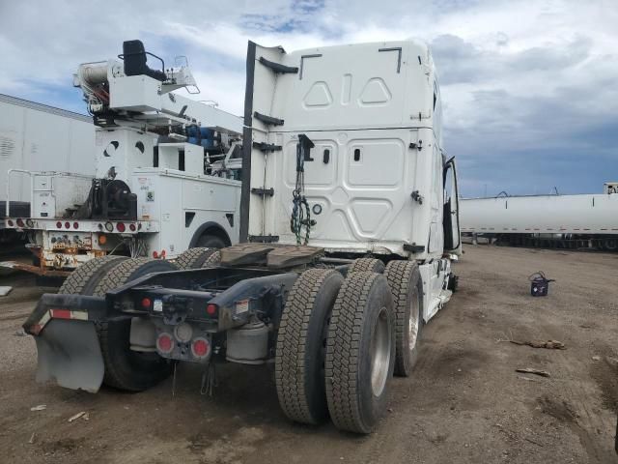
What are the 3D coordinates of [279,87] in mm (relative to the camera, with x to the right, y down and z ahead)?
(-386, -1891, 7094)

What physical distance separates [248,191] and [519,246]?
2828 cm

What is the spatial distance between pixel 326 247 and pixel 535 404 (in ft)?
9.86

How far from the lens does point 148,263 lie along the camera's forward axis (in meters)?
4.61

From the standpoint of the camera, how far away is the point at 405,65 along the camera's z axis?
6555 millimetres

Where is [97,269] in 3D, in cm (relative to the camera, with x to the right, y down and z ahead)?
(-174, 31, 446)

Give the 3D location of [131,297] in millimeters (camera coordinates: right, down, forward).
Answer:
(-1246, 459, 3809)

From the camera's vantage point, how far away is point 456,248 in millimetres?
9148

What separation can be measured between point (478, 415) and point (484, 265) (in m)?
15.2

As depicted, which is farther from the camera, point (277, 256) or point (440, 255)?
point (440, 255)

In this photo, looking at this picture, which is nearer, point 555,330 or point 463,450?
point 463,450

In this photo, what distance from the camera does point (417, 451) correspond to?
3674 mm

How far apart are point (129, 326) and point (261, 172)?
10.7 feet

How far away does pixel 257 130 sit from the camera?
270 inches

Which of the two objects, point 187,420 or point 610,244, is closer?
point 187,420

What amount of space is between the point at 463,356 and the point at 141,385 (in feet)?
11.8

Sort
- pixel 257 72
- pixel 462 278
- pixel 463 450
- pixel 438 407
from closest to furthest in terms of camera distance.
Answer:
1. pixel 463 450
2. pixel 438 407
3. pixel 257 72
4. pixel 462 278

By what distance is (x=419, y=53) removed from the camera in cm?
647

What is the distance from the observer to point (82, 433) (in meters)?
3.77

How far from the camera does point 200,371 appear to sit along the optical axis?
521 centimetres

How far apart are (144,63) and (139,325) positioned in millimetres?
6801

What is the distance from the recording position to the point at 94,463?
11.0 ft

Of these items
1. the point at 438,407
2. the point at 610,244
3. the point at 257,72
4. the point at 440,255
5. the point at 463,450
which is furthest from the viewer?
the point at 610,244
